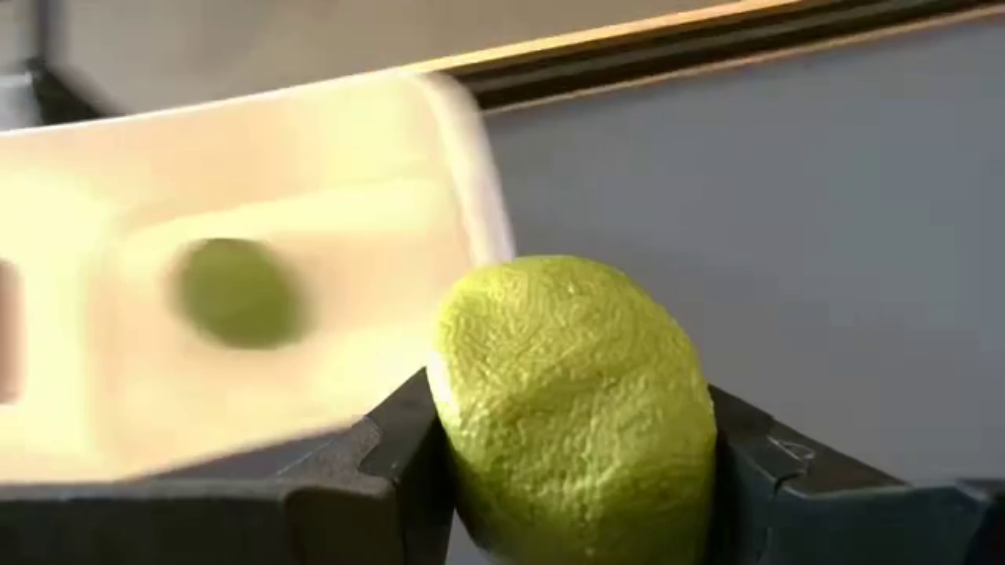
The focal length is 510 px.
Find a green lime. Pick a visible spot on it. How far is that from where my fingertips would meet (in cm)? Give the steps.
Where the fingertips would meet: at (554, 376), depth ≈ 11.0 cm
Green lime: at (570, 386), depth ≈ 7.0 cm
Ahead = object depth − fingertip depth = 7.0 − 11.0 = -4.0 cm
Right of the fingertips ≈ -0.1 cm
Down from the fingertips ≈ -0.5 cm
Straight-line distance = √(ahead² + right² + down²) = √((-4.0)² + (-0.1)² + (-0.5)²) = 4.0 cm
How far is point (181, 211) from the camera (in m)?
0.277
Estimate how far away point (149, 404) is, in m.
0.251
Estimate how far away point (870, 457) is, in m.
0.276
